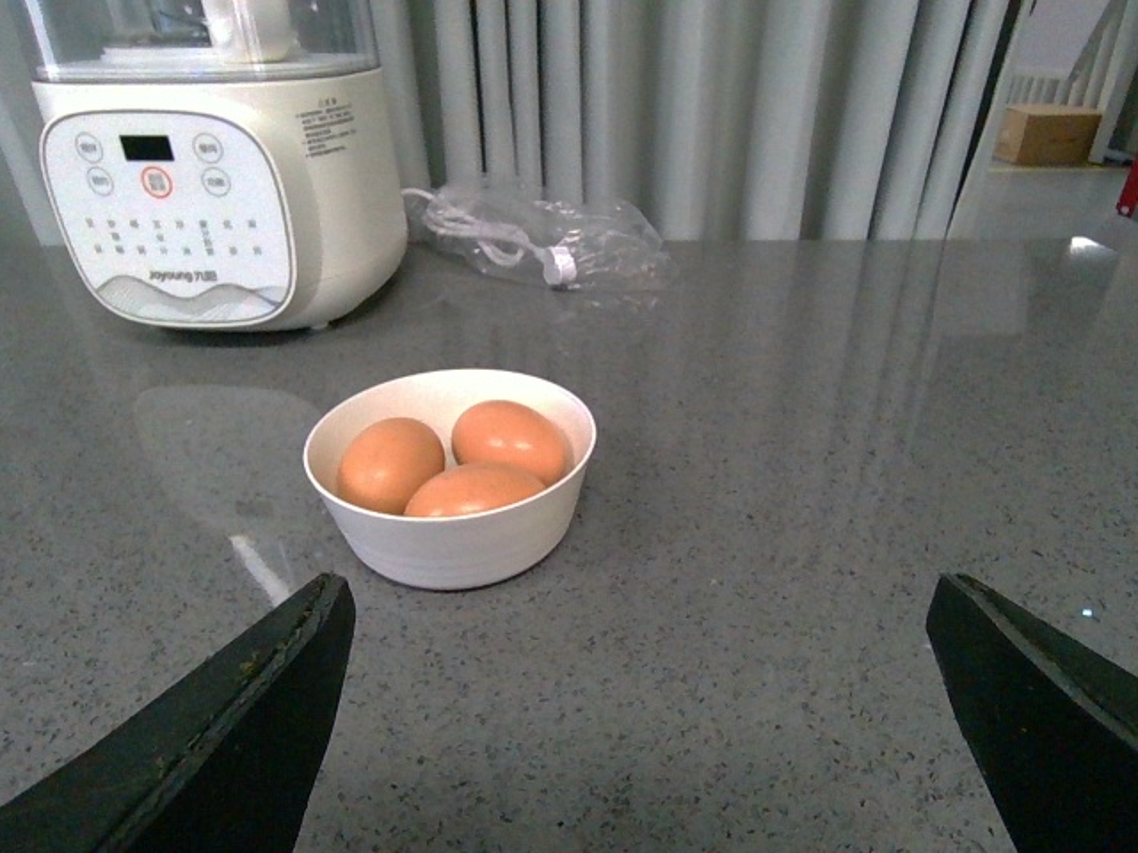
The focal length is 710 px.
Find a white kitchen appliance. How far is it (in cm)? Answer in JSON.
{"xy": [219, 155], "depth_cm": 40.7}
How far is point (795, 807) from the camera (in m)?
0.200
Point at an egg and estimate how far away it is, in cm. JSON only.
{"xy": [495, 430], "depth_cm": 30.7}
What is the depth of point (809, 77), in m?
0.635
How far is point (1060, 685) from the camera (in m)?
0.076
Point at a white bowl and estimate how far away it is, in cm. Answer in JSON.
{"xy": [480, 550], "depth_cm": 25.6}
